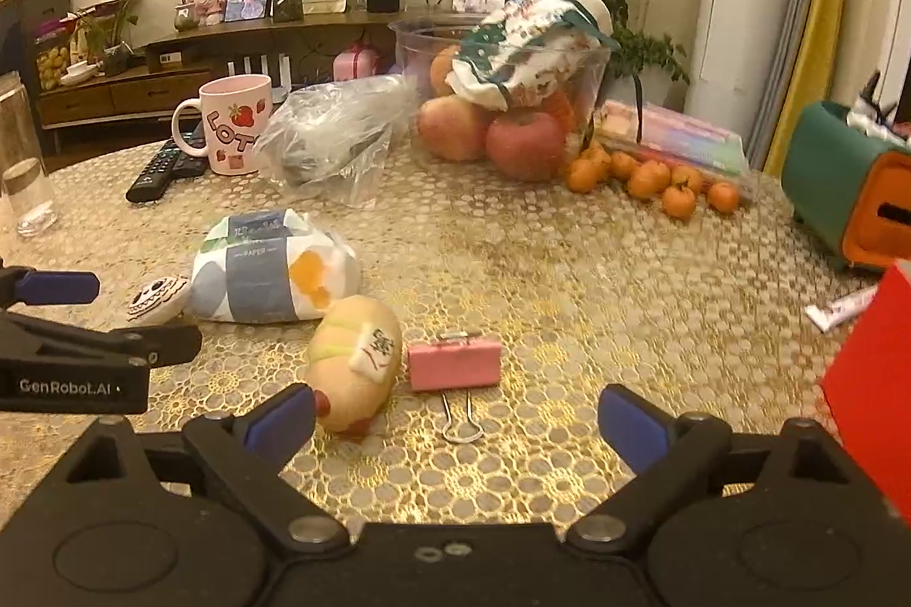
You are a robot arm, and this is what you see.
Question: If a pan meant to centre the soft white-and-grey tissue pack at pixel x=271, y=274 went the right way but far too far, which edge of the view would the soft white-and-grey tissue pack at pixel x=271, y=274 drift toward, right or left?
1. left 2. right
Answer: 2

Question: Which direction, right or left from the camera's perspective, does the soft white-and-grey tissue pack at pixel x=271, y=274 travel if someone pushes it directly away from the pink binder clip at pixel x=455, y=365?
1. right 2. left
Answer: 2

Question: If a gradient fades the image to black at its bottom edge, which of the soft white-and-grey tissue pack at pixel x=271, y=274 or the tan plush toy at pixel x=355, y=372 would be dimmed more?
1. the tan plush toy 2. the soft white-and-grey tissue pack
Answer: 1

